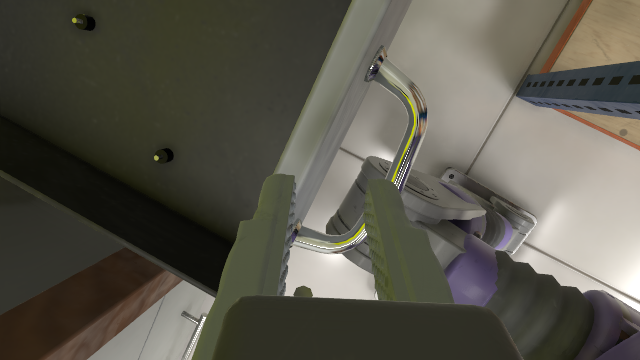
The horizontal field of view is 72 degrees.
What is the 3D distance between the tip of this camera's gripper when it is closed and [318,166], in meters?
0.07

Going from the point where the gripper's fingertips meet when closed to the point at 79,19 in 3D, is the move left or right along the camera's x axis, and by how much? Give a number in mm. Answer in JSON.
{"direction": "left", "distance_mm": 166}

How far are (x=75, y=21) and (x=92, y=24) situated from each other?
0.039 ft

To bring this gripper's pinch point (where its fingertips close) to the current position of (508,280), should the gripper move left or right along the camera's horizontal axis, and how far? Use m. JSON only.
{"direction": "right", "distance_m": 0.164}

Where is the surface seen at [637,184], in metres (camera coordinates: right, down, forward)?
(0.523, 0.007, 0.720)

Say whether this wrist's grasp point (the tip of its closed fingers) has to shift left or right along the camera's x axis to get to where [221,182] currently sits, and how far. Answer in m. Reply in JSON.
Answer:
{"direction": "left", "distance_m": 0.073}

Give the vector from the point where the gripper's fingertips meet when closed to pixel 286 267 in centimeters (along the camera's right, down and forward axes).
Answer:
(-1.4, 2.0, -3.8)

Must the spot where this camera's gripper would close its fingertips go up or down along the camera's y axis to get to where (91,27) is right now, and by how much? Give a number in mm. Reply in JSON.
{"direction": "up", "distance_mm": 111}

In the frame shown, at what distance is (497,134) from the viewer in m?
0.75

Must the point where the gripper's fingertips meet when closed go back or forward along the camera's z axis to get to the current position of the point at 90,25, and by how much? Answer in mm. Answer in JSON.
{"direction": "forward", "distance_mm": 131}

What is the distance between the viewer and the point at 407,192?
40.0cm

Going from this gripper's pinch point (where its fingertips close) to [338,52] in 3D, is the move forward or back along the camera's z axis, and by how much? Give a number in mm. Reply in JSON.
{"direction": "forward", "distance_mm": 26}

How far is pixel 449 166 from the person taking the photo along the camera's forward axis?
0.78 metres

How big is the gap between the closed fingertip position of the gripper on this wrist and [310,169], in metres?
0.04

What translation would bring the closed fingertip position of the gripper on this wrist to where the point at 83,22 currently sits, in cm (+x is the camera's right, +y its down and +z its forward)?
(-16.4, -11.3, 12.8)

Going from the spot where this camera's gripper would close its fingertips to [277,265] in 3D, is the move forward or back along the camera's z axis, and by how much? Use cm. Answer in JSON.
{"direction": "back", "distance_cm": 5.8}

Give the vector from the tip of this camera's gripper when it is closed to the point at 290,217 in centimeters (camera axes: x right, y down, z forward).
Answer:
(-1.3, 0.6, -3.1)

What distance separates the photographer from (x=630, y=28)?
0.59 metres
